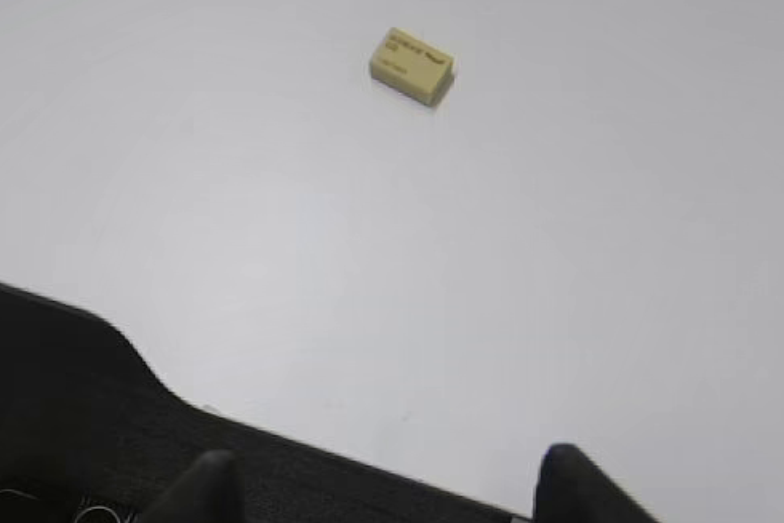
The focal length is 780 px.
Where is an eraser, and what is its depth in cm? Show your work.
Position in the image: (407, 64)
Edge pixels: (378, 49), (449, 86)
Span in the image = √((449 - 378)² + (86 - 49)²) = 80 px
Physical span ≈ 3.5 cm
Distance from the camera = focal length · physical span / span in the image = 780 · 3.5 / 80 = 34.1 cm
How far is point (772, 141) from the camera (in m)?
0.35
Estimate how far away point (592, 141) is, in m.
0.35
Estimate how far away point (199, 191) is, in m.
0.34
